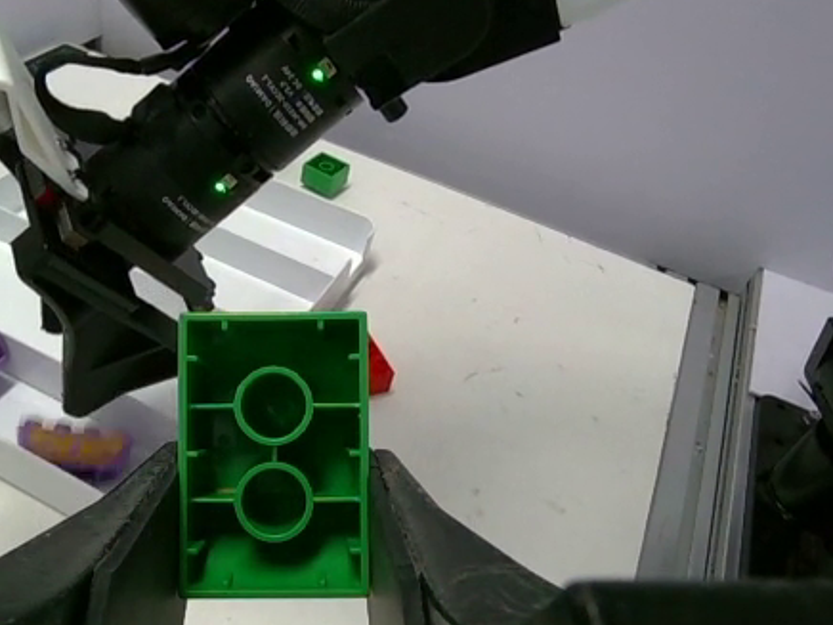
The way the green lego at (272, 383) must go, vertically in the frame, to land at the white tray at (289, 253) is up.
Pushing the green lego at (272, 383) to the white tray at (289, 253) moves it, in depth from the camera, farther
